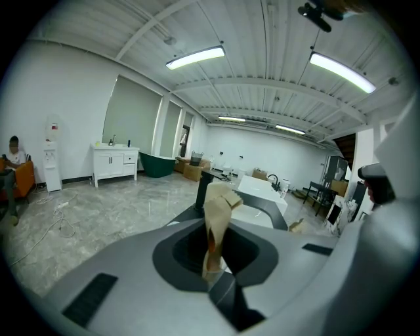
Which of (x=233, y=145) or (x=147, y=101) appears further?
(x=233, y=145)

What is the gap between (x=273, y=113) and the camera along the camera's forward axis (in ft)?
9.42

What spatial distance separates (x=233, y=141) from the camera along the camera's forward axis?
482.6 cm

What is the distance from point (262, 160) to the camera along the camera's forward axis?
4423mm

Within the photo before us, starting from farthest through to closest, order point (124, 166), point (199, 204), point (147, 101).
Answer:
point (147, 101), point (124, 166), point (199, 204)

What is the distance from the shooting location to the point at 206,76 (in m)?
1.76

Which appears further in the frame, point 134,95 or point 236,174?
point 236,174

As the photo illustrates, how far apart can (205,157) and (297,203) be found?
4647 mm

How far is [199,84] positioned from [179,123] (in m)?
1.76

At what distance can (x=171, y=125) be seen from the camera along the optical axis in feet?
10.90

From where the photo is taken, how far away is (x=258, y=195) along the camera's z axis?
1.33m

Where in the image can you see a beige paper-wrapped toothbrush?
(219,216)

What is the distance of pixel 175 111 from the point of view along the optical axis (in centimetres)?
332.1

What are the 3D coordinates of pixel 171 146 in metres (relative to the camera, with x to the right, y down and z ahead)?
(-1.495, -0.850, 3.609)

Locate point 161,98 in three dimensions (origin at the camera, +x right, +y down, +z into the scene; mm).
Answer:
(-1553, -2265, 2621)

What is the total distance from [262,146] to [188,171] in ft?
11.83

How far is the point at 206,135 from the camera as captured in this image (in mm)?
5346

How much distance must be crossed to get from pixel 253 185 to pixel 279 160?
3432 mm
